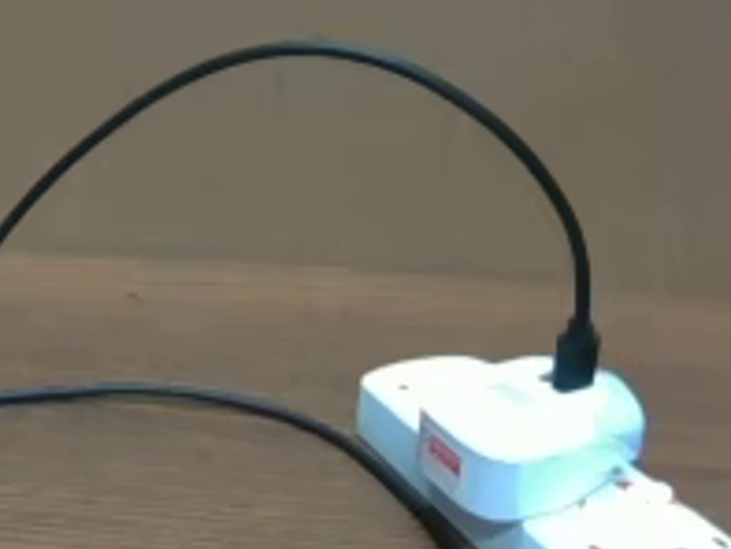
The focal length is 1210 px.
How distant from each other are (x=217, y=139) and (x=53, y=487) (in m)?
0.238

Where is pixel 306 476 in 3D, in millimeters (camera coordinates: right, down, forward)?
(-24, 76, 458)

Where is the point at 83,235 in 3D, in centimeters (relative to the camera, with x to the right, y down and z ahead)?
(-15.0, -2.1, 62.8)

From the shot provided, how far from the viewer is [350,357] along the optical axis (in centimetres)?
55.1

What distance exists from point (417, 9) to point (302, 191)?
0.105m

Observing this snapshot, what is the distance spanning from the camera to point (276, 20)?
59.4 cm

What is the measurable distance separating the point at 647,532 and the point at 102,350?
0.801ft

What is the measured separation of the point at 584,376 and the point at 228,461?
135 mm

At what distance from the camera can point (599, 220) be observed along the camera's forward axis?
645mm

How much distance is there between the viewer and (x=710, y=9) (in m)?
0.608

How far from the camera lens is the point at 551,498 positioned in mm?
407

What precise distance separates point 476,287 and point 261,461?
0.203m

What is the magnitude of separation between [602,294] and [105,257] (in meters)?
0.253

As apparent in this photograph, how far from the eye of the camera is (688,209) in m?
0.646

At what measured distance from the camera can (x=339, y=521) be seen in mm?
435

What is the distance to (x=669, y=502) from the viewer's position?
42.6cm

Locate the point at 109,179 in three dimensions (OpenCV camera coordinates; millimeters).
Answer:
(-134, -49, 618)

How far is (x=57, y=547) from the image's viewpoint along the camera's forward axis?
1.312ft
